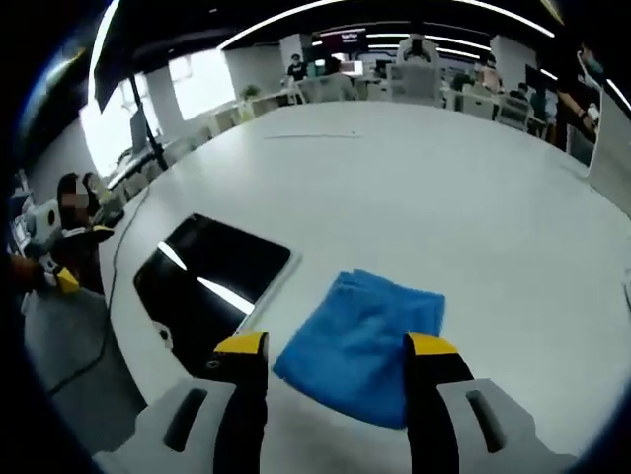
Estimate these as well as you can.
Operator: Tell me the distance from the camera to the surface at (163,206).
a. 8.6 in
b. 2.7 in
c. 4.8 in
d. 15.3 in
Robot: d. 15.3 in
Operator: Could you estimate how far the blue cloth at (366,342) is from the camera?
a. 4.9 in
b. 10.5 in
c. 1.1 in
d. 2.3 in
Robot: a. 4.9 in
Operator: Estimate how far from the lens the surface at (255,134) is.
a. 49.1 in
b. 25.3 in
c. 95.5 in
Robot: b. 25.3 in
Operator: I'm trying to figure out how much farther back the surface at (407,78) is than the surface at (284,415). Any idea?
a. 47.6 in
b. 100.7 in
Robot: a. 47.6 in
